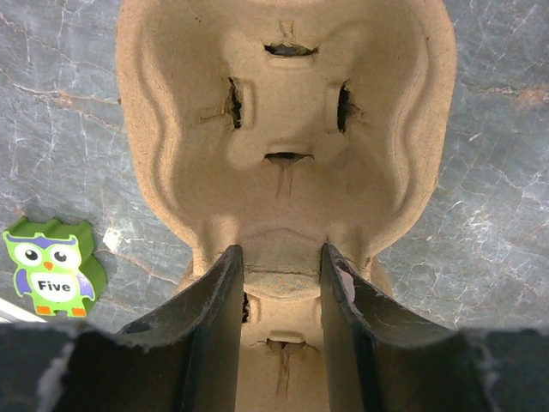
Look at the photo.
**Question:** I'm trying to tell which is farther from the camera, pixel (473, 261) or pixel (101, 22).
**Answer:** Pixel (473, 261).

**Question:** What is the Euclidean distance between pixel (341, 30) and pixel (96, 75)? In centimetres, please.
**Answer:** About 15.0 centimeters.

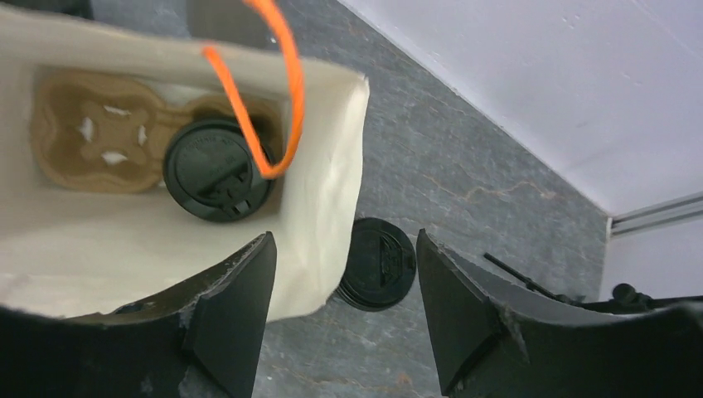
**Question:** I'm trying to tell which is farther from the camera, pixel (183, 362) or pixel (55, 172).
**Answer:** Pixel (55, 172).

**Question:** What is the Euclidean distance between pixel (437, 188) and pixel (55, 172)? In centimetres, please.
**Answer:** About 43.7 centimeters.

